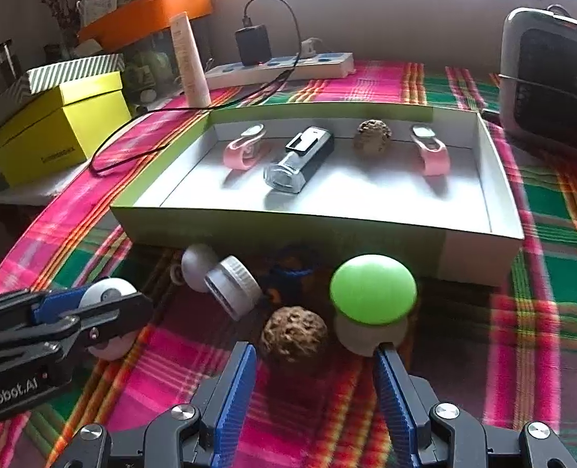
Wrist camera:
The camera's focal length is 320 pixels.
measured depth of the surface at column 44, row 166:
41.4 cm
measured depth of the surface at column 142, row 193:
22.1 cm
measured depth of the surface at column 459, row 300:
13.6 cm
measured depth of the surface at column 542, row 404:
8.9 cm
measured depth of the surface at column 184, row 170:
26.4 cm
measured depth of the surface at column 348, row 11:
49.1 cm
